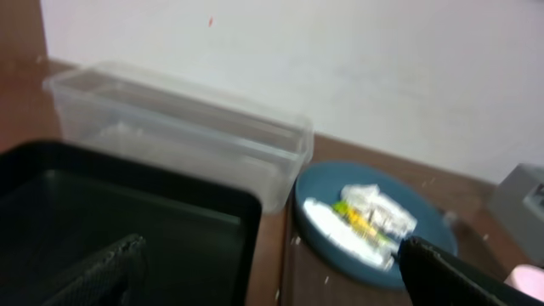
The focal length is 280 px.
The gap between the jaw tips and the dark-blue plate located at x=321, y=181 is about 320 mm.
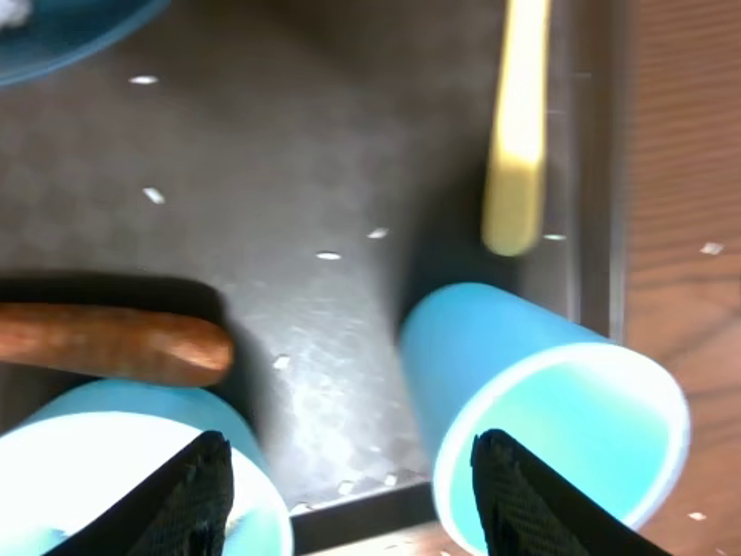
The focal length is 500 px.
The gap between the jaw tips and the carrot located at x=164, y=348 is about 103 mm.
